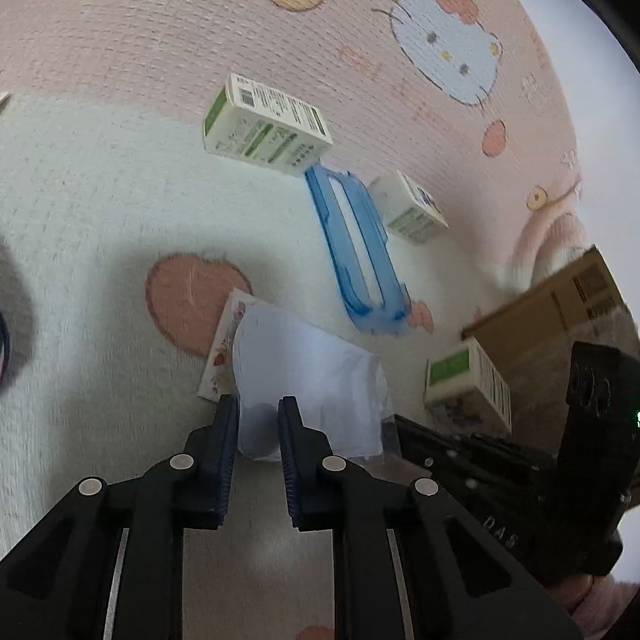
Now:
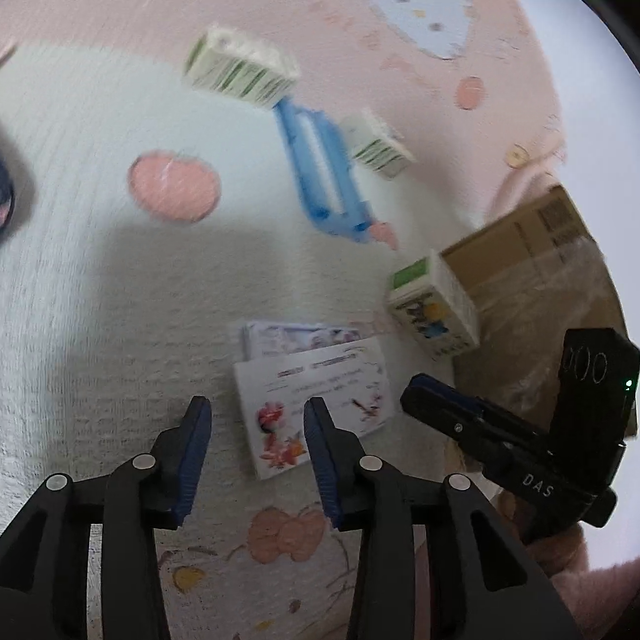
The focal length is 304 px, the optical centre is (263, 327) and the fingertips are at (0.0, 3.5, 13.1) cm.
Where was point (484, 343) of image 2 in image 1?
[515, 427]
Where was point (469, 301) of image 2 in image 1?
[502, 384]
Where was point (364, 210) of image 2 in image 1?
[400, 294]
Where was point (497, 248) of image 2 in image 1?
[530, 319]
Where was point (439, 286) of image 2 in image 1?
[480, 384]
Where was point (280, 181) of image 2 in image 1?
[315, 274]
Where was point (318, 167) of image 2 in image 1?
[353, 247]
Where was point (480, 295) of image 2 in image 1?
[512, 372]
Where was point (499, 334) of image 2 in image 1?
[529, 416]
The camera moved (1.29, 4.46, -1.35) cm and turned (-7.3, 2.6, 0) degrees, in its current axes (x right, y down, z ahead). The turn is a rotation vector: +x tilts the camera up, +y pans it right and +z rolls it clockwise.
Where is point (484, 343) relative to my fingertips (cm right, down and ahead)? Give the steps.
In image 1: (515, 427)
Lens distortion: too large to triangulate
Depth by eye ≈ 22.7 cm
Right of the camera ≈ 20.5 cm
Down from the camera ≈ 1.5 cm
Offset = (right, down, depth) - fingertips = (20.5, 1.5, 22.7) - (0.0, 3.5, 13.1) = (20.5, -2.0, 9.6) cm
Between the fingers? no
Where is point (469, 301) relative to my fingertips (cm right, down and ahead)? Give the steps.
In image 1: (502, 384)
Lens distortion: too large to triangulate
Depth by eye ≈ 21.5 cm
Right of the camera ≈ 17.5 cm
Down from the camera ≈ -2.2 cm
Offset = (right, down, depth) - fingertips = (17.5, -2.2, 21.5) - (0.0, 3.5, 13.1) = (17.5, -5.7, 8.4) cm
Between the fingers? no
